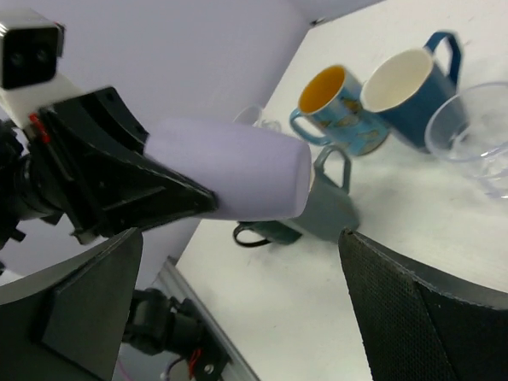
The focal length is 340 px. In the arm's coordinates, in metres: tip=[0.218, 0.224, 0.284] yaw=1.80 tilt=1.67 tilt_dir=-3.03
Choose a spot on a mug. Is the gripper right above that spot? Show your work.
Mug: pixel (329, 103)
Spot straight below the gripper: (502, 376)
Error right in the picture ~ 0.001 m
Error up in the picture ~ 0.298 m
Picture right, in the arm's axes = (cos(yaw), sin(yaw)) = (cos(1.80), sin(1.80)) = (-0.227, 0.974)
Picture up, in the arm's axes = (-sin(yaw), cos(yaw)) = (-0.974, -0.227)
Move = error right * picture right + error up * picture up = 0.001 * (-0.227, 0.974) + 0.298 * (-0.974, -0.227) = (-0.290, -0.067) m
Target = tip + move = (0.218, 0.224) + (-0.290, -0.067) = (-0.072, 0.157) m
Length of the move = sqrt((-0.290)**2 + (-0.067)**2) = 0.298 m
Lined up (within 0.02 m)? 0.298 >= 0.02, so no
